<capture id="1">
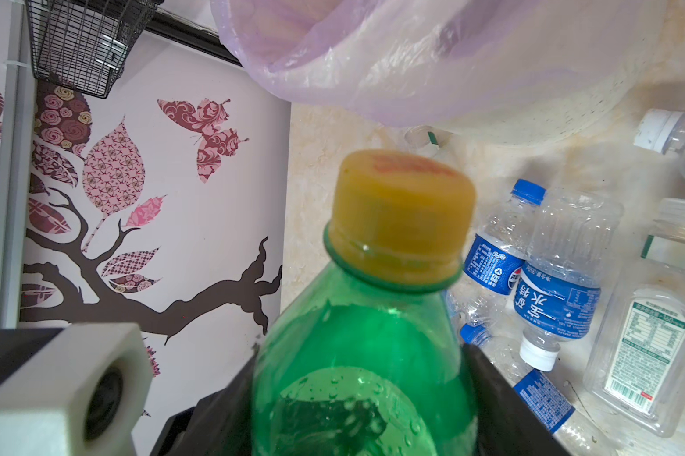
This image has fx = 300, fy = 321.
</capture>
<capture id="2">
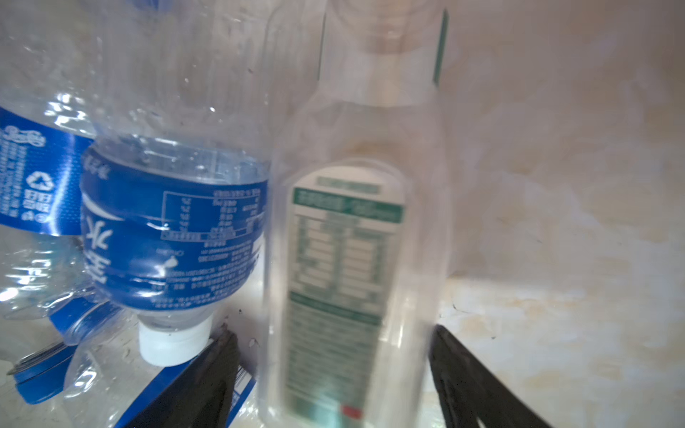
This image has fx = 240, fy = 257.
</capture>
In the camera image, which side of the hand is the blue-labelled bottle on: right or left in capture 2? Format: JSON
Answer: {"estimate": "left"}
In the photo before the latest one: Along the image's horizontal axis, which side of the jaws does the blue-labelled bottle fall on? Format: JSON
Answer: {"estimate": "right"}
